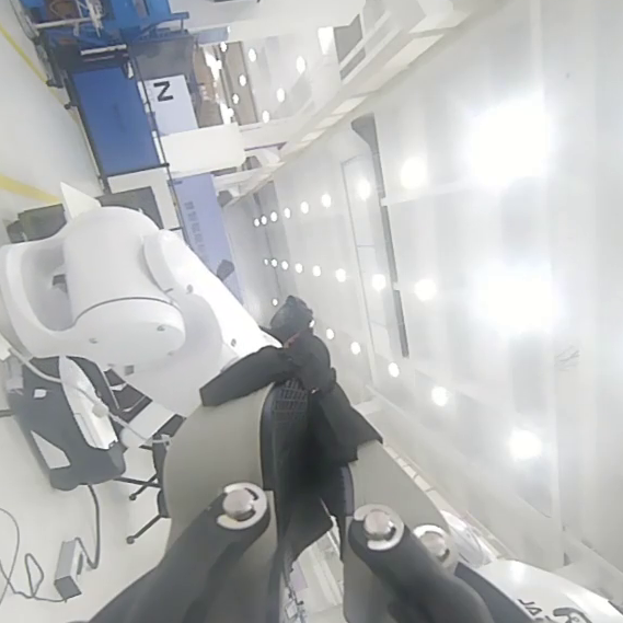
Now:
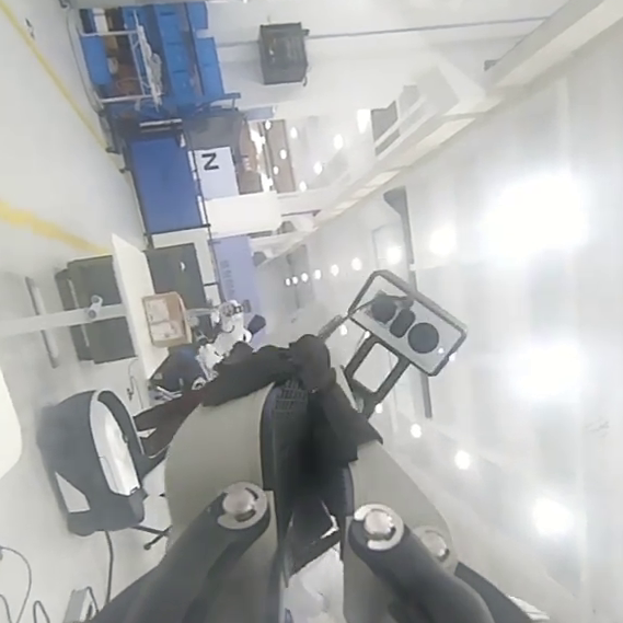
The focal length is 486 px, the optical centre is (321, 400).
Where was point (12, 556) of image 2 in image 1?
out of view
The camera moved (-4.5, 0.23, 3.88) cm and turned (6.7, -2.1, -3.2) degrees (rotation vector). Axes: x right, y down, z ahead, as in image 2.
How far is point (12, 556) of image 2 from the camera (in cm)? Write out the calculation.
In image 1: out of view, so can't triangulate
Depth by eye: about 179.1 cm
